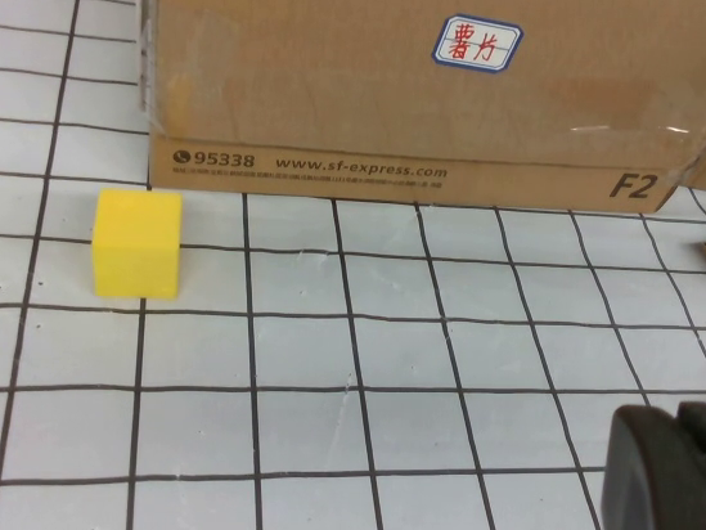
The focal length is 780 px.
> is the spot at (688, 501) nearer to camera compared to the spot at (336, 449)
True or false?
True
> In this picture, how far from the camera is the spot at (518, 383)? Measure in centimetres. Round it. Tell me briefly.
38 centimetres.
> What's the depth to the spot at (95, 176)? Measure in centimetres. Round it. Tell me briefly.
41 centimetres, roughly.
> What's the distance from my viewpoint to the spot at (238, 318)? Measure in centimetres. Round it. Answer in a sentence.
The depth is 37 centimetres.
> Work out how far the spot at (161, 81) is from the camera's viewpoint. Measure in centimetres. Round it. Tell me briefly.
Depth: 35 centimetres.
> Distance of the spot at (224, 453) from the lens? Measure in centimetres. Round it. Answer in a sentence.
It's roughly 32 centimetres from the lens.
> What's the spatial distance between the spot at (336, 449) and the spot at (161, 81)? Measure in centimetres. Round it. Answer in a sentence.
My estimate is 18 centimetres.
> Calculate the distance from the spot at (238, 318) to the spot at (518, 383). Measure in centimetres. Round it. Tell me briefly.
14 centimetres
